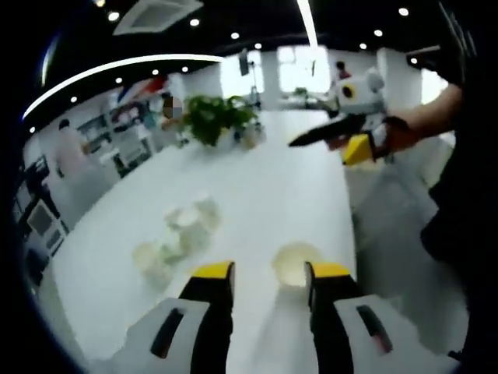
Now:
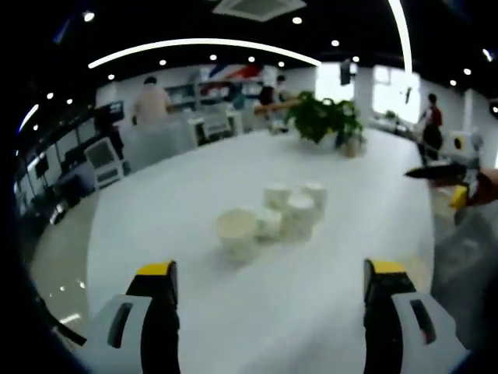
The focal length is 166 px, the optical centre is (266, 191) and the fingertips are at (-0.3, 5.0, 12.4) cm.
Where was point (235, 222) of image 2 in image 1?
[142, 255]
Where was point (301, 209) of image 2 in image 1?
[188, 226]
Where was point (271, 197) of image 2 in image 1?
[169, 220]
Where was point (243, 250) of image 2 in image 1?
[160, 274]
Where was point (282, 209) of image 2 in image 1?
[181, 227]
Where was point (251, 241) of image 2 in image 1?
[162, 265]
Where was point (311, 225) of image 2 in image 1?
[210, 233]
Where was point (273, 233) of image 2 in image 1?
[177, 252]
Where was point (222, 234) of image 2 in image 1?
[136, 267]
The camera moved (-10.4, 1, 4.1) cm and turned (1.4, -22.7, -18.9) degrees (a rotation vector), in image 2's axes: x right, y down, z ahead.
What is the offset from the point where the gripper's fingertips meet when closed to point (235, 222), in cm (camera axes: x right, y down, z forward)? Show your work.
Match in image 1: (142, 255)
Lens distortion: too large to triangulate
Depth ≈ 26.6 cm
Right of the camera = (x - centre x) · depth / focal length = (235 - 266) · 26.6 / 166 = -5.0 cm
Down from the camera = (y - centre y) · depth / focal length = (222 - 191) · 26.6 / 166 = 5.0 cm
Offset = (right, down, depth) - fingertips = (-5.0, 5.0, 26.6) - (-0.3, 5.0, 12.4) = (-4.7, 0.0, 14.2) cm
Between the fingers? no
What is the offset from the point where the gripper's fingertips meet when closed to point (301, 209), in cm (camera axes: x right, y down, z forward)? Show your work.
Match in image 1: (188, 226)
Lens distortion: too large to triangulate
Depth ≈ 28.4 cm
Right of the camera = (x - centre x) · depth / focal length = (301 - 266) · 28.4 / 166 = 6.0 cm
Down from the camera = (y - centre y) · depth / focal length = (209 - 191) · 28.4 / 166 = 3.1 cm
Offset = (right, down, depth) - fingertips = (6.0, 3.1, 28.4) - (-0.3, 5.0, 12.4) = (6.3, -1.9, 16.0) cm
Between the fingers? no
